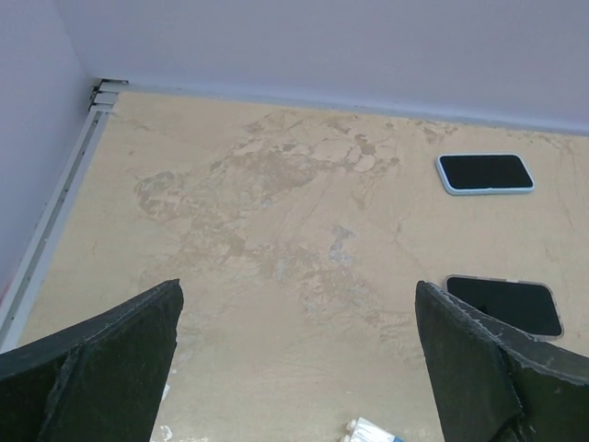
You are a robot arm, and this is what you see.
Of the point at (122, 387) and the point at (398, 110), the shallower in depth is the point at (122, 387).
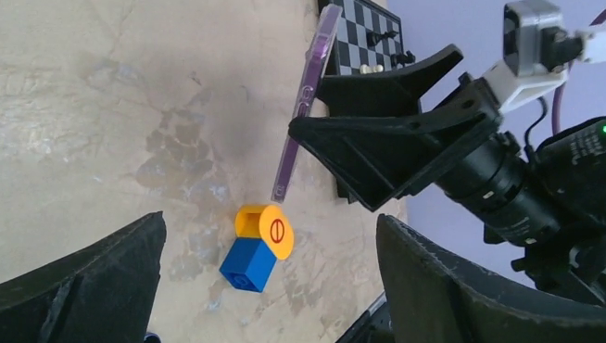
Of the point at (490, 56) and the point at (154, 49), the shallower in depth is the point at (154, 49).
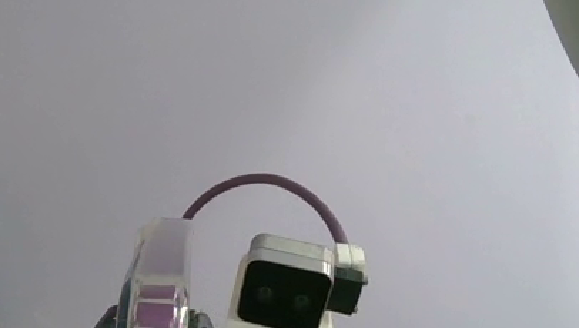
Of the point at (427, 119) and the point at (39, 293), the shallower in depth is the point at (39, 293).
